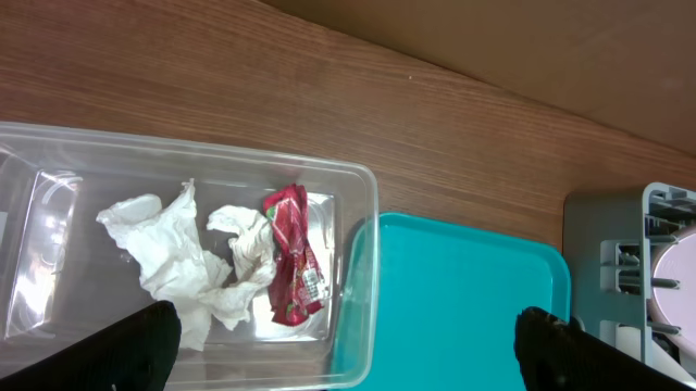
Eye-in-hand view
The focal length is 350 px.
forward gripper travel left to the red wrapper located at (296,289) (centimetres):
19.8
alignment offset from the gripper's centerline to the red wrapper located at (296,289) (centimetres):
left by 5.2 / down by 16.0
